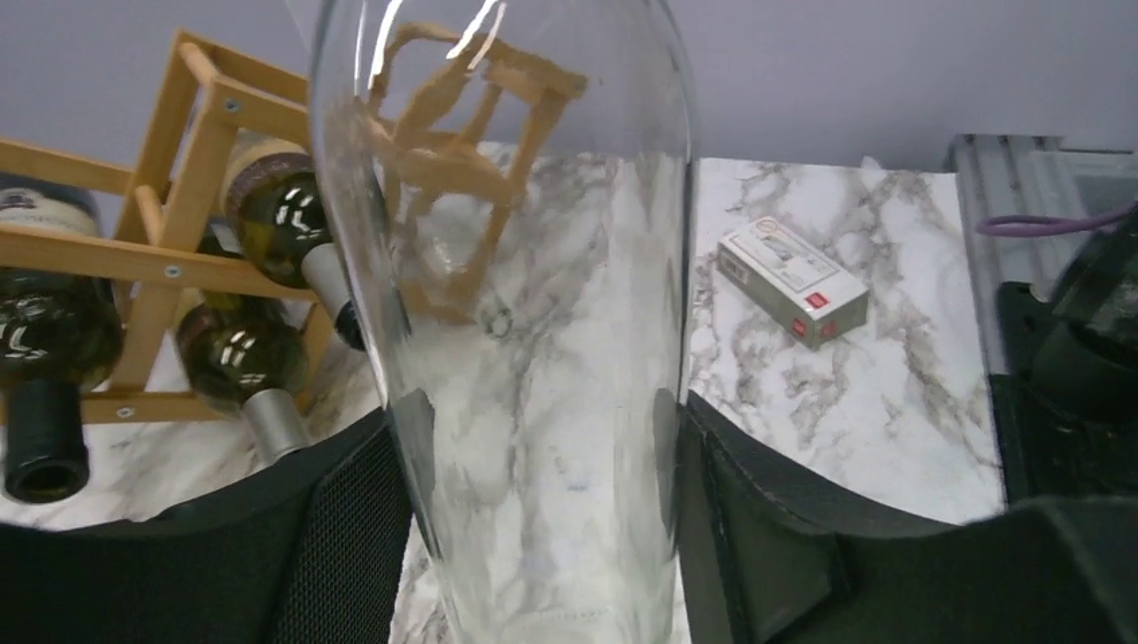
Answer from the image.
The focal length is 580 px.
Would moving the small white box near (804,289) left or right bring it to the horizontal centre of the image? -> left
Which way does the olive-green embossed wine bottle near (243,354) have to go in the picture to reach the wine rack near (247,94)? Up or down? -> up
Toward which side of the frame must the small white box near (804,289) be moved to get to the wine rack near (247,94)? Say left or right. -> left
